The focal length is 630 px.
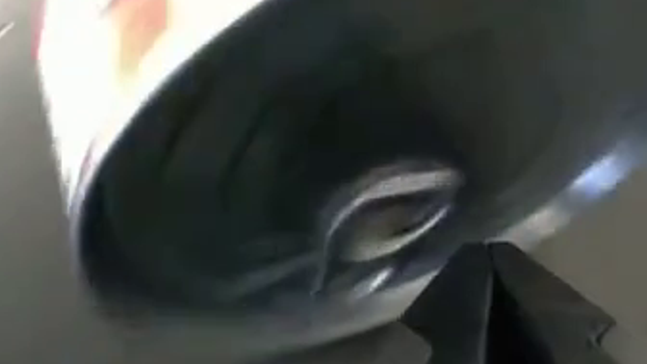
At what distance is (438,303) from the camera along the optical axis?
7.9cm

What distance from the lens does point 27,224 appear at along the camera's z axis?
137 mm

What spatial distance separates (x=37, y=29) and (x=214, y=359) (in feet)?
0.311

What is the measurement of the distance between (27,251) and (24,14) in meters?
0.065

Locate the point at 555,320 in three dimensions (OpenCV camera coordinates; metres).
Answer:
(0.028, 0.017, 0.071)

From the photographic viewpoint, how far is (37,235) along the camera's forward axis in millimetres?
136

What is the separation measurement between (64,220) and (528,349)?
10.0cm

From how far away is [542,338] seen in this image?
0.224 ft

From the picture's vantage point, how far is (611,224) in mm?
130

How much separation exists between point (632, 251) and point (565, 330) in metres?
0.070

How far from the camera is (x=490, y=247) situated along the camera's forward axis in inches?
3.95

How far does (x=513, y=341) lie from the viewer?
80 mm

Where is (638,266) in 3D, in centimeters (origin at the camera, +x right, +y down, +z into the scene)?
(6.8, 1.8, 12.5)

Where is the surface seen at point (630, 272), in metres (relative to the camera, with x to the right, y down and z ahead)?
(0.066, 0.020, 0.125)

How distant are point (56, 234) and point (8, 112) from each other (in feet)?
0.113

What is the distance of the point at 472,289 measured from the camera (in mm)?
82

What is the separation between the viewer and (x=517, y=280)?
84 mm
